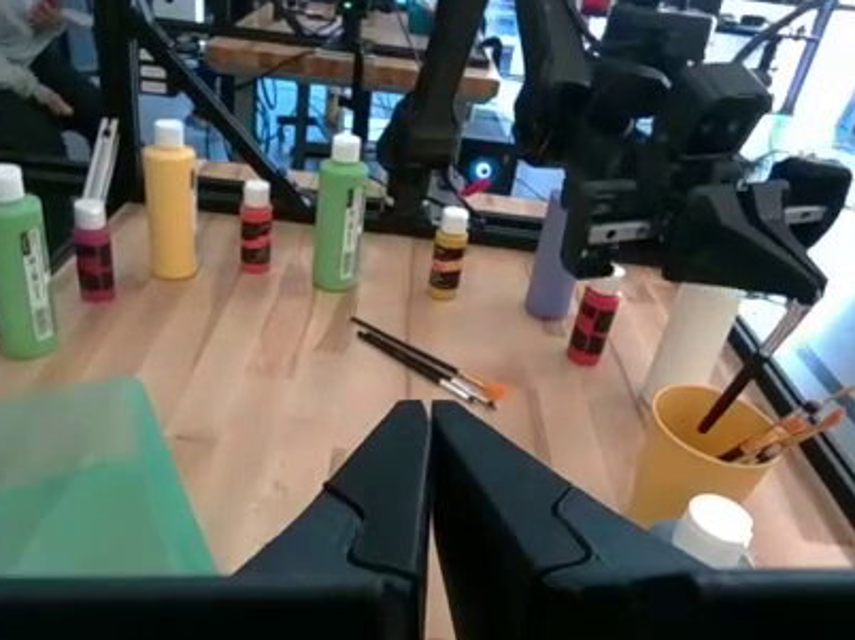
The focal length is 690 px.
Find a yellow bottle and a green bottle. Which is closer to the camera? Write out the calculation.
Yellow bottle: at (171, 160), depth ≈ 66.4 cm
Green bottle: at (9, 220), depth ≈ 53.3 cm
Compare the depths: 53.3 < 66.4
Closer to the camera: green bottle
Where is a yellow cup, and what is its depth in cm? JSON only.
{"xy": [681, 470], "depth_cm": 43.1}
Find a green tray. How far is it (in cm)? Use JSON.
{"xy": [24, 490], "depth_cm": 46.9}
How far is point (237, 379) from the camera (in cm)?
60.2
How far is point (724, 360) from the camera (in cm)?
71.4
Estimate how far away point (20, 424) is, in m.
0.47
